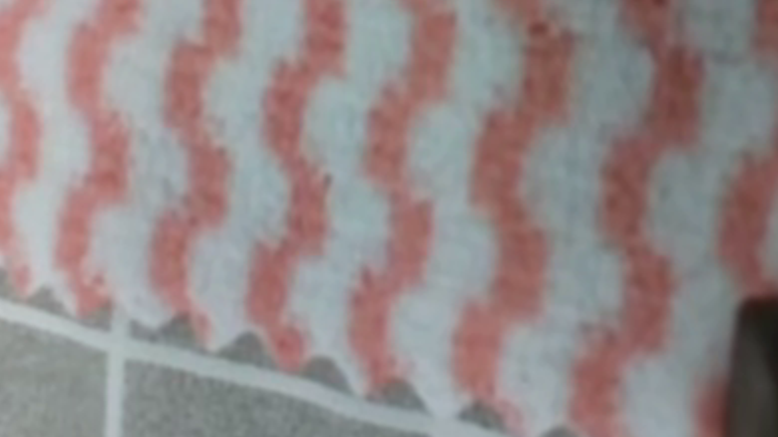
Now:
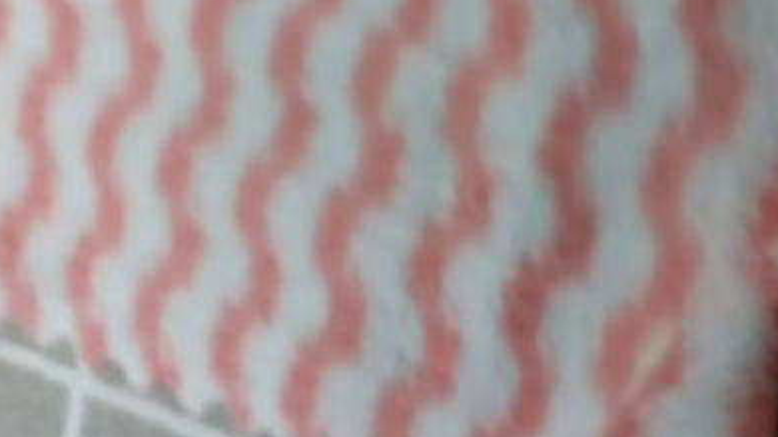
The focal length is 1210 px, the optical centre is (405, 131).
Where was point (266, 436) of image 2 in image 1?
[47, 291]
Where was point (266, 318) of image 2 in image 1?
[31, 171]
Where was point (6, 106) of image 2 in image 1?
out of view
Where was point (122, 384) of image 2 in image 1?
out of view
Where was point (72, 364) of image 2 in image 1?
out of view
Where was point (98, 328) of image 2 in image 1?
out of view
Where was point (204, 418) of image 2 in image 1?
out of view
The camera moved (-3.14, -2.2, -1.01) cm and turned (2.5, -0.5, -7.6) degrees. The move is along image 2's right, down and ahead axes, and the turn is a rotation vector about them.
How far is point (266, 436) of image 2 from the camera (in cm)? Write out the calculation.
In image 1: (47, 291)
Lens distortion: small
Without the rotation = (47, 291) rotated by (-2.5, 0.5, 7.6) degrees = (35, 296)
Parallax in x = 35 - 266 = -231 px
Pixels from centre = 35 - 405 = -370 px
Depth = (focal length * move right - pixels from centre * move ahead) / parallax = (1210 * (-3.14) - (-370) * (-1.01)) / (-231) = (-3799.4 - 373.7) / (-231) = -4173.1 / (-231) = 18.1 cm
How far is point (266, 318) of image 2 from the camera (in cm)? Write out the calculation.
In image 1: (31, 171)
Lens distortion: small
Without the rotation = (31, 171) rotated by (-2.5, 0.5, 7.6) degrees = (36, 175)
Parallax in x = 36 - 266 = -230 px
Pixels from centre = 36 - 405 = -369 px
Depth = (focal length * move right - pixels from centre * move ahead) / parallax = (1210 * (-3.14) - (-369) * (-1.01)) / (-230) = (-3799.4 - 372.69) / (-230) = -4172.09 / (-230) = 18.1 cm
